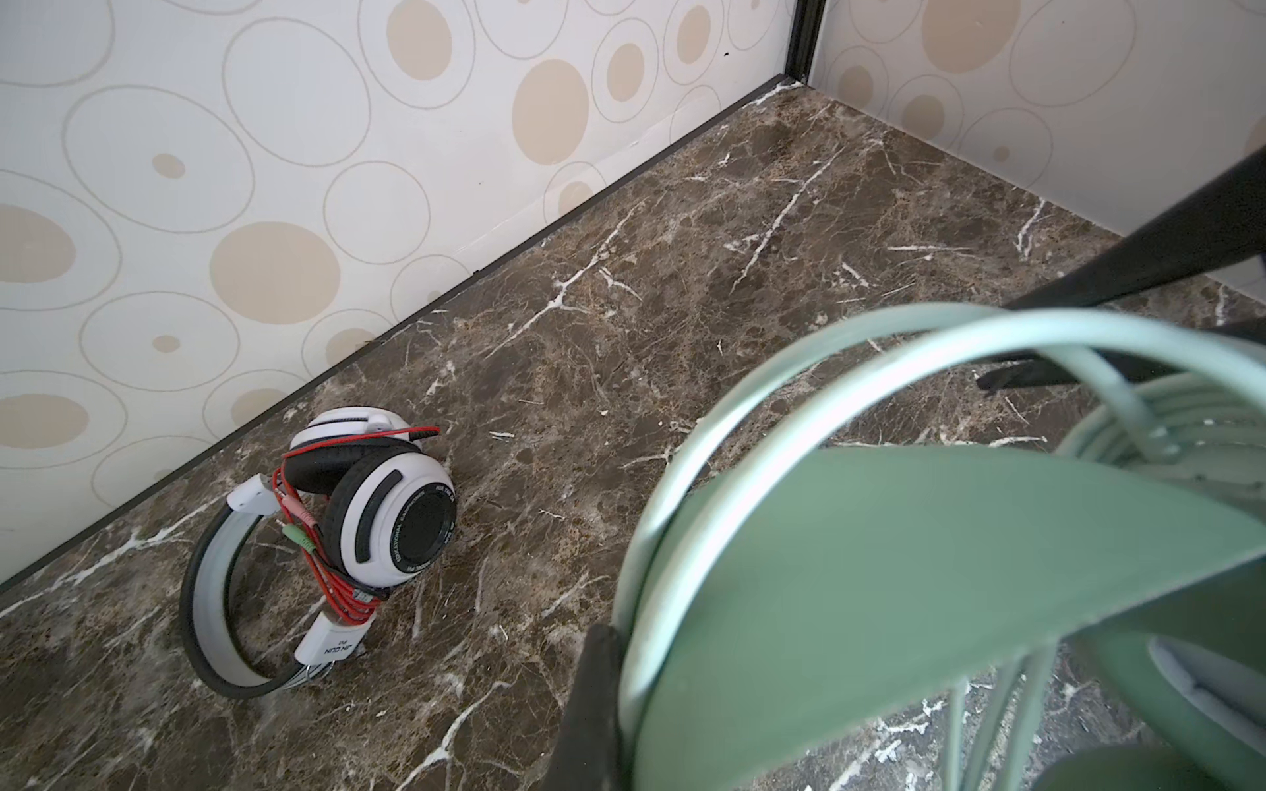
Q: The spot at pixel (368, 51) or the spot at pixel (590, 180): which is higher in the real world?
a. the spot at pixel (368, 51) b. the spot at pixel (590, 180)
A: a.
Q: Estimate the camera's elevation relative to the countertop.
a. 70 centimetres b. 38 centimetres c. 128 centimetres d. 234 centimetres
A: b.
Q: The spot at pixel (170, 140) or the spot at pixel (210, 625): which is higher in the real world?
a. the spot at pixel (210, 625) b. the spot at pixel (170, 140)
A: b.
